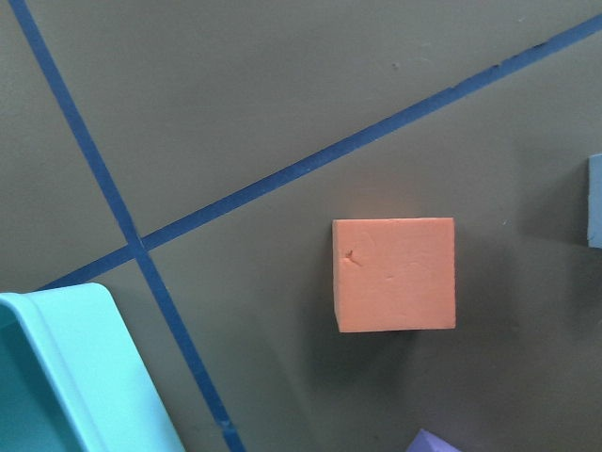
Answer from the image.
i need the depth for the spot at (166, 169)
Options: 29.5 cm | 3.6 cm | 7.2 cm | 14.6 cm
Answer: 29.5 cm
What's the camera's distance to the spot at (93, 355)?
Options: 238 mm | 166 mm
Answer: 238 mm
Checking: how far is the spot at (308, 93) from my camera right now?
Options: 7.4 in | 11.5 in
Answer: 11.5 in
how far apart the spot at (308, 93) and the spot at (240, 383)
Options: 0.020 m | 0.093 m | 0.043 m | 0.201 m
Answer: 0.201 m
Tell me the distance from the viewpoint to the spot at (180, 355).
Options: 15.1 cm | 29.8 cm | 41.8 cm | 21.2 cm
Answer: 29.8 cm
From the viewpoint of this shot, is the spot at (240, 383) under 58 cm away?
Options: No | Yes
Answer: Yes
